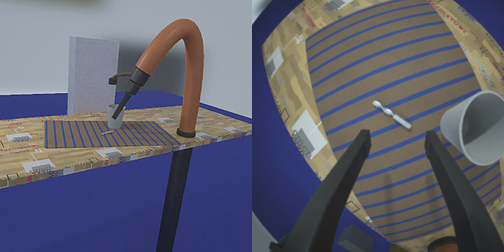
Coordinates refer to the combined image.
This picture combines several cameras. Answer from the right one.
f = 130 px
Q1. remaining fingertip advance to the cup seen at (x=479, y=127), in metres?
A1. 0.048m

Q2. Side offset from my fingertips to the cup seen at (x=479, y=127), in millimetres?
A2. 134mm right

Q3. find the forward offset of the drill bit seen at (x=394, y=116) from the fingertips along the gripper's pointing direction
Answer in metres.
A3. 0.077m

